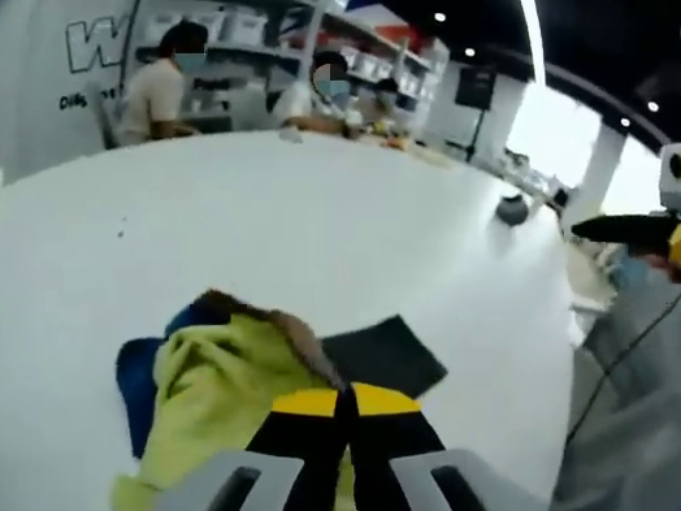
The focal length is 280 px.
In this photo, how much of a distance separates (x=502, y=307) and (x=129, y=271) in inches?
20.29

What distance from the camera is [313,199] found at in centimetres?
52.7

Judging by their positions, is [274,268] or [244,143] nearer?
[274,268]

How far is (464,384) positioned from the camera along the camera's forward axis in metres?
0.241

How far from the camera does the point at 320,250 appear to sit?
38.5 cm

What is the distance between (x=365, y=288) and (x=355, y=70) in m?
3.062

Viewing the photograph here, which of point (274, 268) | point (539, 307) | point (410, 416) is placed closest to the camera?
point (410, 416)

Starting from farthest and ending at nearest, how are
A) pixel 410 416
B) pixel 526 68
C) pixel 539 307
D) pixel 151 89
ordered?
1. pixel 526 68
2. pixel 151 89
3. pixel 539 307
4. pixel 410 416

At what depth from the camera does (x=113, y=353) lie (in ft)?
0.571

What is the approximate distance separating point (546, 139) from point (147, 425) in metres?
5.708

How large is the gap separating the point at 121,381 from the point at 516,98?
6.017m

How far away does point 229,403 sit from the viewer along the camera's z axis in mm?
137

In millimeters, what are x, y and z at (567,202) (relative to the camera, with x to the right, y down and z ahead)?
(2933, -716, 2644)

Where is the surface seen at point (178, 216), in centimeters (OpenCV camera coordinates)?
(-25.2, -6.2, 37.6)

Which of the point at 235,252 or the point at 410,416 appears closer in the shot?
the point at 410,416

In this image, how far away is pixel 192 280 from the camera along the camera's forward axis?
10.93 inches

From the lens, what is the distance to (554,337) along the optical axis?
1.088ft

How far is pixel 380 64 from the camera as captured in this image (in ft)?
9.033

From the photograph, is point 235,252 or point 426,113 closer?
point 235,252

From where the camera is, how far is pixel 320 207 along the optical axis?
19.78 inches

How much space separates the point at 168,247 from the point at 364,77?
319.6 centimetres

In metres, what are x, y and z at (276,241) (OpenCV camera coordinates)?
(-0.090, -0.020, 0.379)

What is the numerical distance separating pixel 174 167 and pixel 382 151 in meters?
0.862
